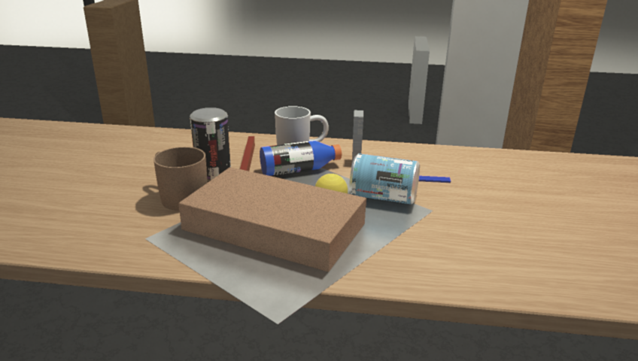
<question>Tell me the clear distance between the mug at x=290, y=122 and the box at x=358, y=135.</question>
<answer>0.07 m</answer>
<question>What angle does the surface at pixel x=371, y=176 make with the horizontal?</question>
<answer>62 degrees</answer>
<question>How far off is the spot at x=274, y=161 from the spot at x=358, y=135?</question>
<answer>0.17 m</answer>
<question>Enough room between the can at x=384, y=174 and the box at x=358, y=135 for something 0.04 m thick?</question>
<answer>yes</answer>
